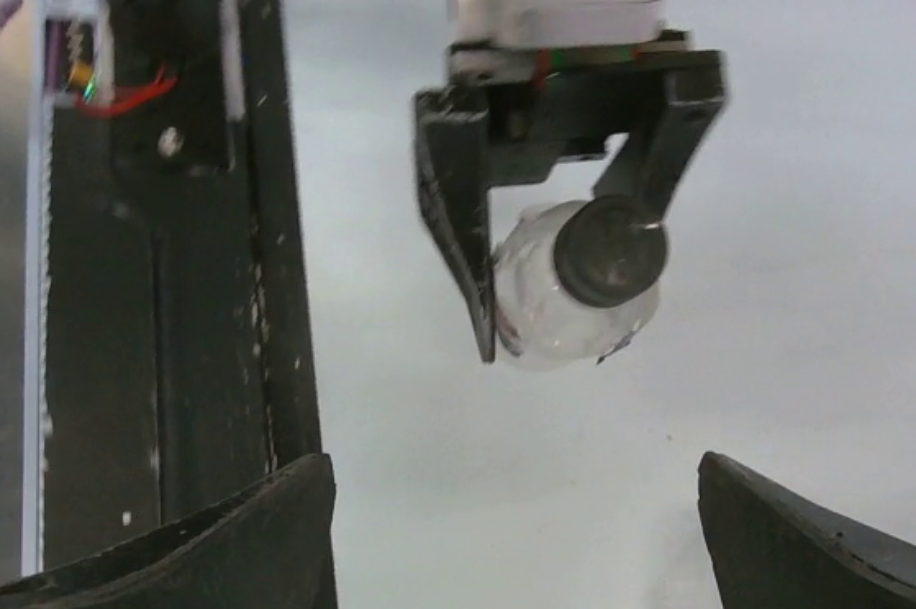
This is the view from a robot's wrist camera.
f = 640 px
I'm wondering whether the black cap is less wide than 5 cm. Reply YES or NO.
YES.
Depth of the black cap from the viewer? No need to be exact.
18 cm.
